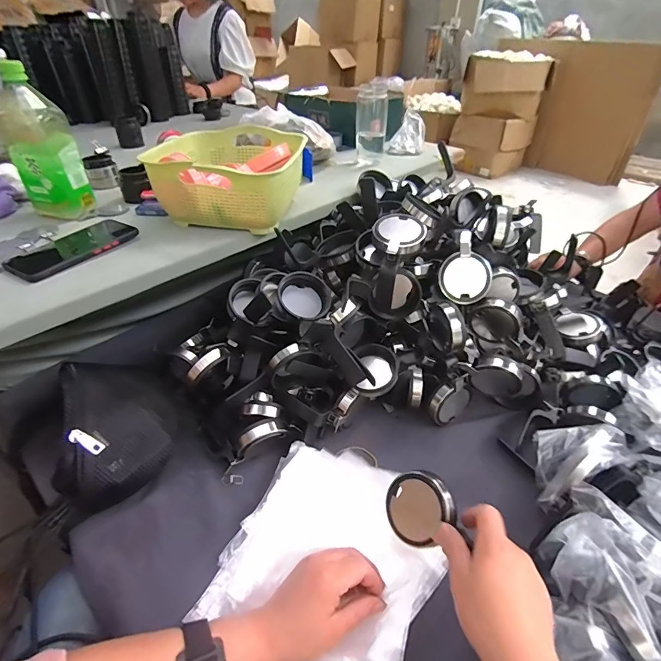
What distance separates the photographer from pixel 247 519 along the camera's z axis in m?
0.439

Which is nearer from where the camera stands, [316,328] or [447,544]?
[447,544]

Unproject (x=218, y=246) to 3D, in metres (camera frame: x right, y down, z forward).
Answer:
(-0.168, -0.125, 0.584)

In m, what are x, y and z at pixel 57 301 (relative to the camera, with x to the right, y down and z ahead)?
(-0.325, -0.034, 0.467)

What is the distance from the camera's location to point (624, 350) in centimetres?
66.2

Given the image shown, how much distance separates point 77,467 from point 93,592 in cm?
12.8

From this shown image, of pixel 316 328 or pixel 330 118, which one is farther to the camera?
pixel 330 118

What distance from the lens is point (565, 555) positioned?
362 millimetres

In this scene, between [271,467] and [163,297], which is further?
[163,297]

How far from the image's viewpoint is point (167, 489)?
0.475m

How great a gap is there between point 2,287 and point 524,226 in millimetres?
739

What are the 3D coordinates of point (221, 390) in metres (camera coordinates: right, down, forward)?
(-0.151, 0.083, 0.543)

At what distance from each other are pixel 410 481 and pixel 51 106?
2.434 feet

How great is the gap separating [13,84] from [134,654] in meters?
0.747

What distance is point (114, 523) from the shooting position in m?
0.448

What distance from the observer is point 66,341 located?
24.80 inches

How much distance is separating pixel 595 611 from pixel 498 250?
0.413 metres

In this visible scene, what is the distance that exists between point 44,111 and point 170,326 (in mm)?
387

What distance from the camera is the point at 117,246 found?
0.570m

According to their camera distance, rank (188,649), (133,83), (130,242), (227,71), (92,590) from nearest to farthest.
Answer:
(188,649), (92,590), (130,242), (133,83), (227,71)

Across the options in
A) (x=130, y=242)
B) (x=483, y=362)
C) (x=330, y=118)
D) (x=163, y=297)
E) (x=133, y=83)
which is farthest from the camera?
(x=133, y=83)

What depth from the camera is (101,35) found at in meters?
1.177

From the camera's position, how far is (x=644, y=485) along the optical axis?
0.429m
